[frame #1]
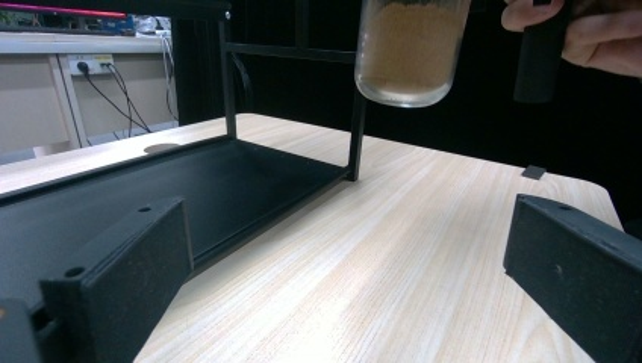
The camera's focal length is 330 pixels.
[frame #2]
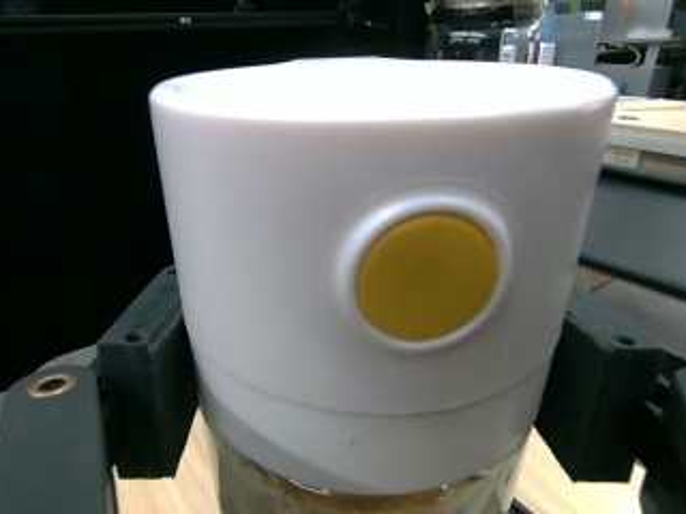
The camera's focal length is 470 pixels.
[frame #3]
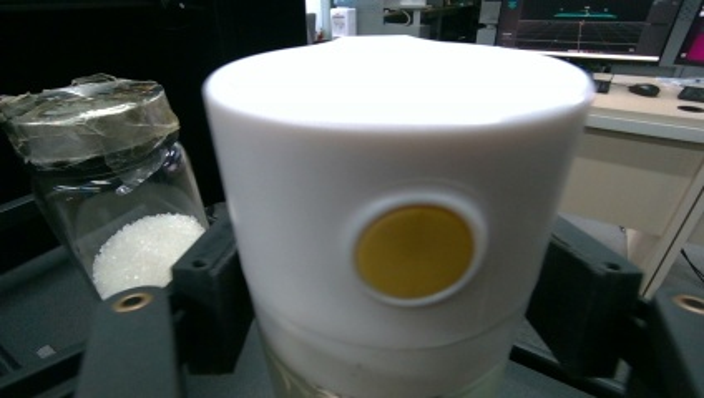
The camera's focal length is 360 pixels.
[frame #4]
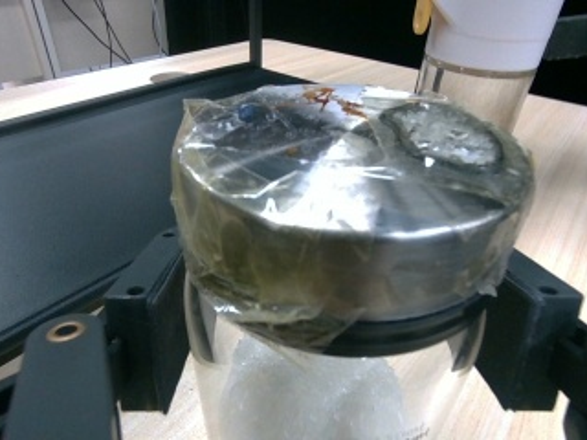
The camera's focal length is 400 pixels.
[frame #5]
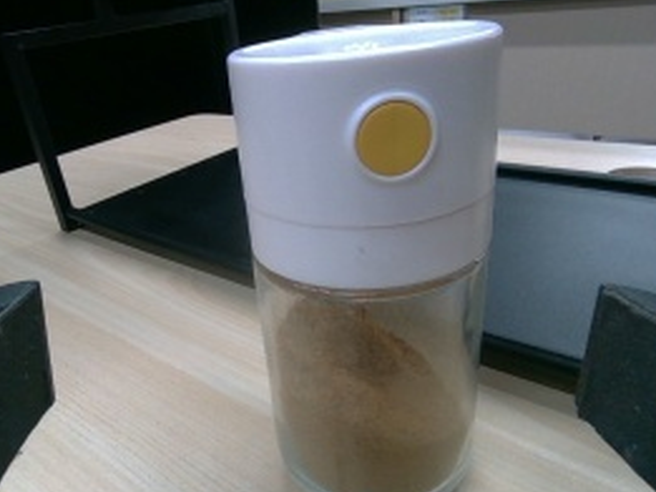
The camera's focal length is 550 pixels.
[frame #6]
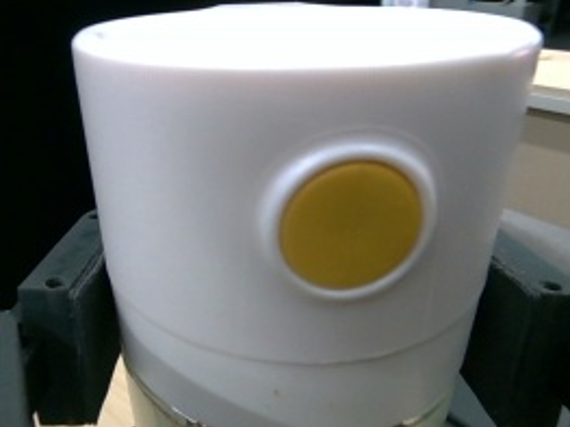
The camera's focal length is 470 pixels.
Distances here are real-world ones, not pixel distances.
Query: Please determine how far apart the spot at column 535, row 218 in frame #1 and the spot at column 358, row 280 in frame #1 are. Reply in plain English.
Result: Just about 0.158m.
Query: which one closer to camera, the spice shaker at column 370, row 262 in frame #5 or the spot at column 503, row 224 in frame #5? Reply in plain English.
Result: Pretty sure it's the spice shaker at column 370, row 262 in frame #5.
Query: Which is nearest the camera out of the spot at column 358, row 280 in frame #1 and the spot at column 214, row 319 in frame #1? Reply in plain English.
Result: It looks like the spot at column 214, row 319 in frame #1 is nearer.
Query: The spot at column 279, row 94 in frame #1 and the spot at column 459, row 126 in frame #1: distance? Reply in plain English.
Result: My estimate is 0.696m.
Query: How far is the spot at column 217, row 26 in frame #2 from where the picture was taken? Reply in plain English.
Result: It's 1.234m away.
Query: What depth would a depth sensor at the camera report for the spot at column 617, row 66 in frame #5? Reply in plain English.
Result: The camera is 1.535m from the spot at column 617, row 66 in frame #5.
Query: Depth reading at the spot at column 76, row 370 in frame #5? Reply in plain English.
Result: 0.252m from the camera.
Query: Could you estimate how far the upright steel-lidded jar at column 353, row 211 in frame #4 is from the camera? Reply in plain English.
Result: Around 0.053m.
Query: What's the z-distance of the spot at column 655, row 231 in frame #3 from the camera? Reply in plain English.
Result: Around 1.283m.
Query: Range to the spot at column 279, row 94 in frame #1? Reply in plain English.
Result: 1.327m, roughly.
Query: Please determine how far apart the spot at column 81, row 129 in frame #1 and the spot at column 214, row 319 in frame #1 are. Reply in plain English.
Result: My estimate is 1.617m.
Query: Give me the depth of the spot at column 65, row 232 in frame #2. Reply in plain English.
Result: About 1.225m.
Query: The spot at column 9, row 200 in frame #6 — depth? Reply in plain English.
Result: Its depth is about 1.242m.
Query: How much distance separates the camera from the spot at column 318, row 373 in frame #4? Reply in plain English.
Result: Depth: 0.062m.
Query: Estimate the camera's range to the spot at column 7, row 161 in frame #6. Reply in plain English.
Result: Estimated at 1.201m.
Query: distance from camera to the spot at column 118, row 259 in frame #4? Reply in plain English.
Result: It's about 0.216m away.
